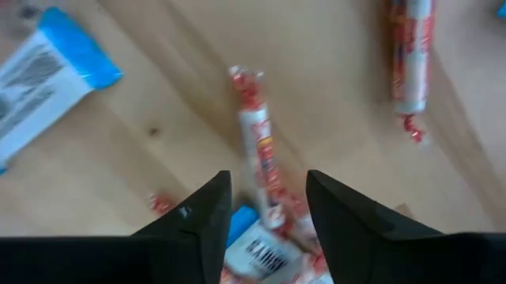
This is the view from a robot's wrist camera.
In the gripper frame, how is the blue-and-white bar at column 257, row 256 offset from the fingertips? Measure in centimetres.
The gripper should go 0.8 cm to the left, 5.2 cm down and 1.2 cm forward.
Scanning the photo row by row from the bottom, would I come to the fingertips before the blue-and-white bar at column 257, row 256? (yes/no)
No.
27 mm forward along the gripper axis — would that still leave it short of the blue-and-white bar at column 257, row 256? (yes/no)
No.
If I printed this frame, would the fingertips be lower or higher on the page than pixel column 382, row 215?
The fingertips are higher in the frame.
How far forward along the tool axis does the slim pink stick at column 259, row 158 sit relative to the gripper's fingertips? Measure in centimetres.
1.7 cm in the pointing direction.
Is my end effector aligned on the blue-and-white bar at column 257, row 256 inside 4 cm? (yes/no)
No.
